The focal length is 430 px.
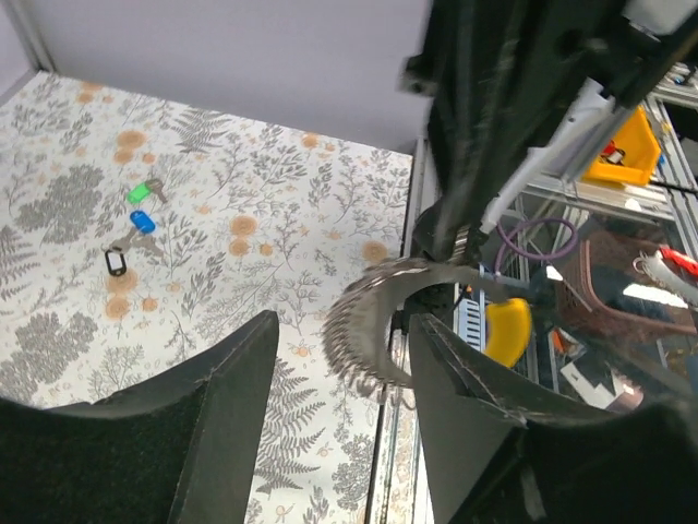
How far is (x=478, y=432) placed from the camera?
76 mm

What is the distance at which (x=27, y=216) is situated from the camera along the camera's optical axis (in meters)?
0.597

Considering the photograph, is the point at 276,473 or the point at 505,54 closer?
the point at 505,54

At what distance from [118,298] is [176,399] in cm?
55.1

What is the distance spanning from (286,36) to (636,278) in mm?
712

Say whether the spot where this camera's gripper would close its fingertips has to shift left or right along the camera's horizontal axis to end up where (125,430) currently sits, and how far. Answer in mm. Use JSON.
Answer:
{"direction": "left", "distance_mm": 24}

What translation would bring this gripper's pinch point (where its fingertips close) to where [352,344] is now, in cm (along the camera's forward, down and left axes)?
(4.5, 1.6, -0.4)

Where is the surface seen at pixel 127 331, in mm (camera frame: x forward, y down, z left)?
(527, 79, 281)

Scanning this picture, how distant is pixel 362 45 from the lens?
691mm

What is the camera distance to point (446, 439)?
10.1 centimetres

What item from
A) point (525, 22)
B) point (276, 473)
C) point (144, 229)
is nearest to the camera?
point (525, 22)

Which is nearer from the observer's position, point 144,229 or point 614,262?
point 144,229

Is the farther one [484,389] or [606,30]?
[606,30]

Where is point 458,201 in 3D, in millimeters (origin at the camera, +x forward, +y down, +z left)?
(155, -24, -39)

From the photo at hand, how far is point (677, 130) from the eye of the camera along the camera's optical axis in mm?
1195

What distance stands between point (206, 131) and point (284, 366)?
1.495 feet

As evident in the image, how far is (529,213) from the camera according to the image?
2.501ft

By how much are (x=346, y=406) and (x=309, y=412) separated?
0.149 ft

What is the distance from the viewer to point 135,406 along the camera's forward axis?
0.213 ft

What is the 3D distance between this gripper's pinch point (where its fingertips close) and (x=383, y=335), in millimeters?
46

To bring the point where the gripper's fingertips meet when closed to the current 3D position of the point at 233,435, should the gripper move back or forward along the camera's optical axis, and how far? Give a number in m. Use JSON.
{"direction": "back", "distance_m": 0.052}

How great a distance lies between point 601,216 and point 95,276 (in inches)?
33.16

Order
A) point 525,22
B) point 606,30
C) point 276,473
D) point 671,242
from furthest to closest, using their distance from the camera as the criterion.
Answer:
point 671,242 → point 276,473 → point 606,30 → point 525,22

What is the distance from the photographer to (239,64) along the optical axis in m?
0.751

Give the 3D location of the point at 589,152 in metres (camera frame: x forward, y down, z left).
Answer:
(0.761, -0.209, -0.431)

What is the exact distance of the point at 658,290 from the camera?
0.698m

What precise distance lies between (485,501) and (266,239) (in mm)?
589
